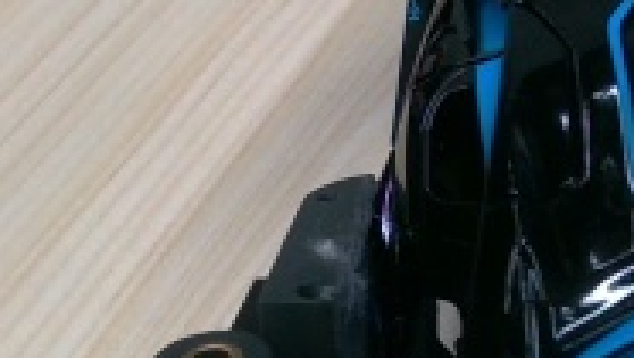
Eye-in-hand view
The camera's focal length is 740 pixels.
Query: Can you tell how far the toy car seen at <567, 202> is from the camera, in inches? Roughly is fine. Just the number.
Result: 3
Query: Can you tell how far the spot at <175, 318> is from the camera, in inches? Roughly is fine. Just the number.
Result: 6
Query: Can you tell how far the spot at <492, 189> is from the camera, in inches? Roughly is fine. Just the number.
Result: 3
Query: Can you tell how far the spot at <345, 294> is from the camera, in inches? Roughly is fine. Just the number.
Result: 3
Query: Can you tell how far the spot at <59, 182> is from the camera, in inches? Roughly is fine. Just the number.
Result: 7
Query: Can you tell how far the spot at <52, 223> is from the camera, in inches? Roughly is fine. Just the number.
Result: 7
